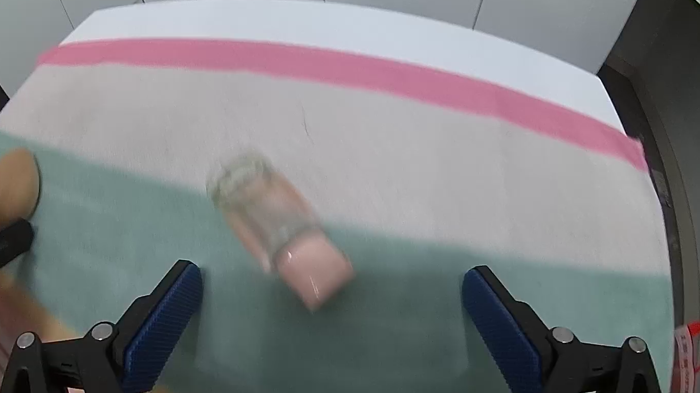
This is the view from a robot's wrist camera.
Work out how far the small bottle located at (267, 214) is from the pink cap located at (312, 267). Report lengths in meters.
About 0.023 meters.

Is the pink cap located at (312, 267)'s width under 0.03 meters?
Yes.

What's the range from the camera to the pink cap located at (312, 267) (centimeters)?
About 9.2 centimeters.

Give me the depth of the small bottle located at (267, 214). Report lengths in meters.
About 0.102 meters.

